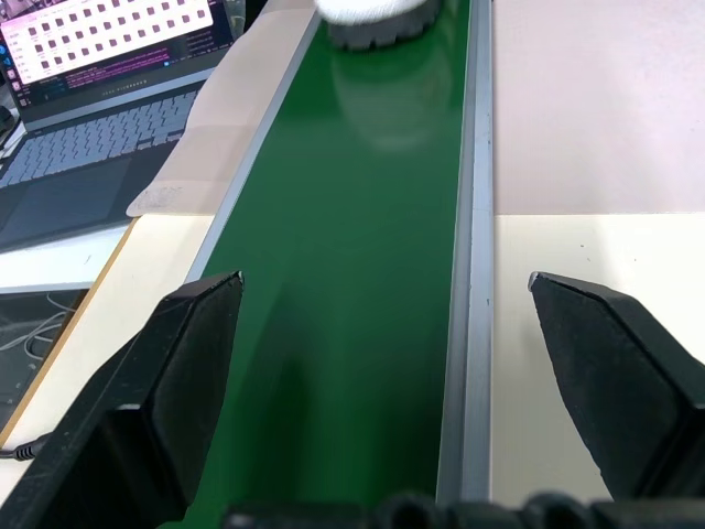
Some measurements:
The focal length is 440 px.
Range to the spot at 361,405?
(1) 11 cm
(2) 20 cm
(3) 6 cm
Answer:
(1)
Distance of the spot at 412,375 from the lens?
(1) 5 cm
(2) 11 cm
Answer:
(2)
Which one is less deep in the scene, the spot at 700,227 or the spot at 314,492?
(1) the spot at 700,227
(2) the spot at 314,492
Answer:
(2)
